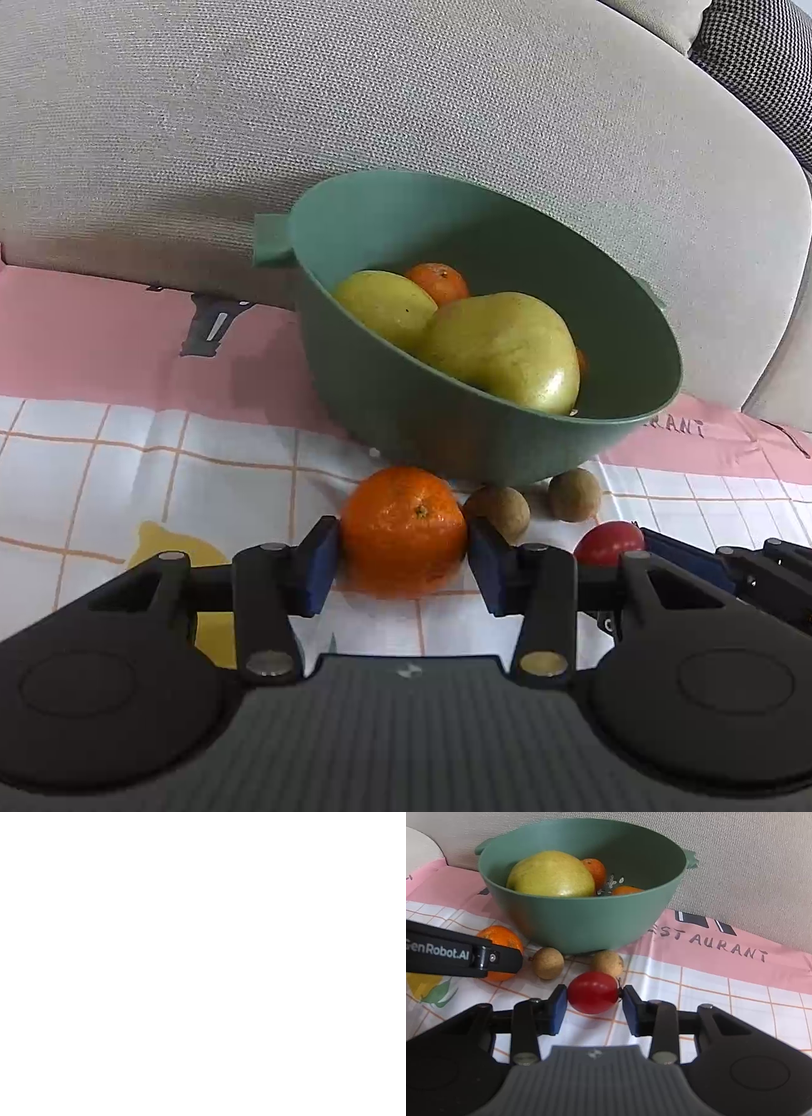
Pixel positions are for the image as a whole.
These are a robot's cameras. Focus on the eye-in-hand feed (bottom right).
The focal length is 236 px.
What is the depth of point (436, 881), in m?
0.327
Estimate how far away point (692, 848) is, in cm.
27.1
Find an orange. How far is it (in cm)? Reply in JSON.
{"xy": [504, 937], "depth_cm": 17.3}
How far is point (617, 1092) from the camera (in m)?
0.043
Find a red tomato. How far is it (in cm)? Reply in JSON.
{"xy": [593, 992], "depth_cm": 13.4}
